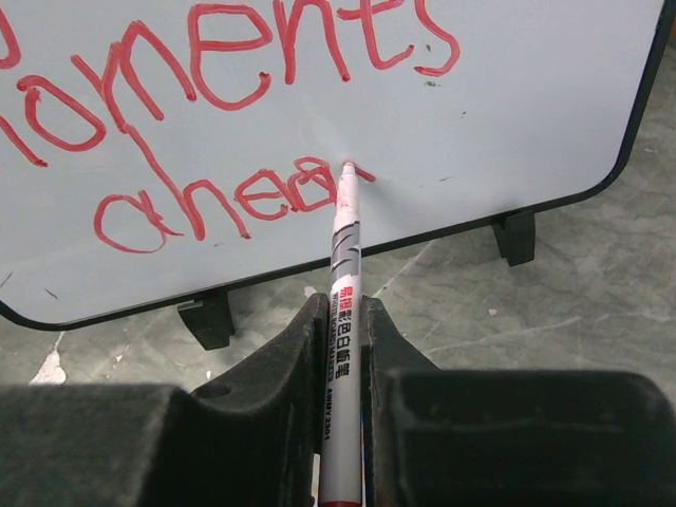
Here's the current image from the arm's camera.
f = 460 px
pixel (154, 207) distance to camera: 19.1 cm
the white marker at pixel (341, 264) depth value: 15.2 cm
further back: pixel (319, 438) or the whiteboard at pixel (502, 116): The whiteboard at pixel (502, 116)
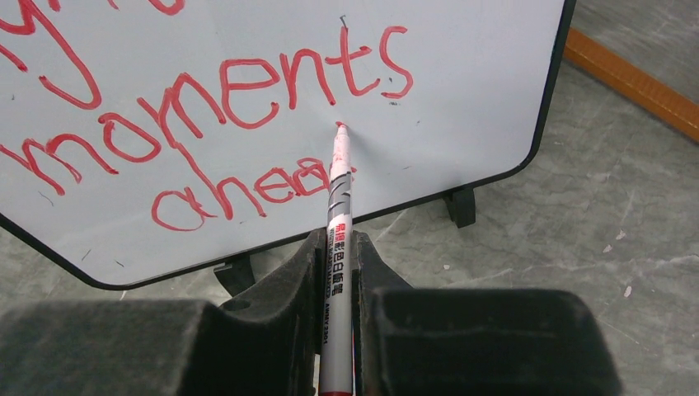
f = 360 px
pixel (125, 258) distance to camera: 21.6 cm
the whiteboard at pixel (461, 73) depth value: 17.9 cm
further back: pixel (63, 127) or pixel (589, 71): Pixel (589, 71)
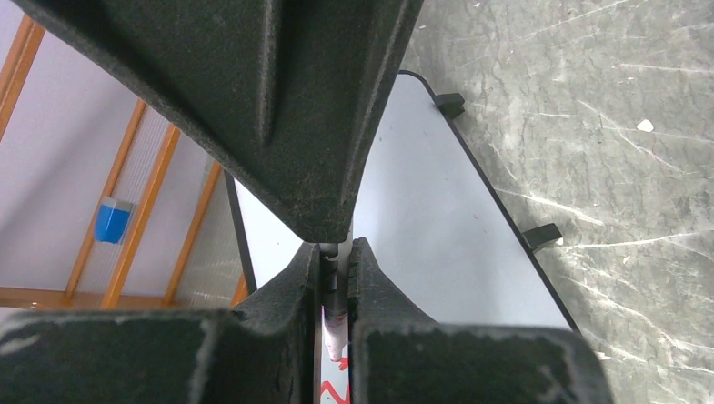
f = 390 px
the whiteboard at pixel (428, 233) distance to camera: 28.8 cm
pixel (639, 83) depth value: 30.4 cm
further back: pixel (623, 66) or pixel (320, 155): Pixel (623, 66)
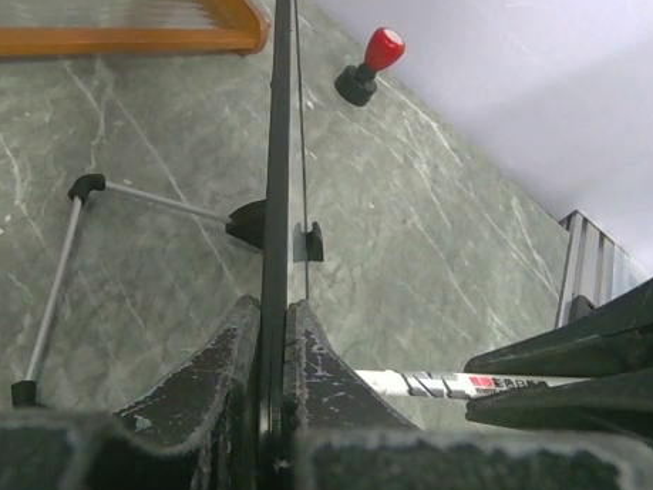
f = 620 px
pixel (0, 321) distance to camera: 29.6 cm
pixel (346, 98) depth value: 63.7 cm
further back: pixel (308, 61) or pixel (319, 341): Pixel (308, 61)
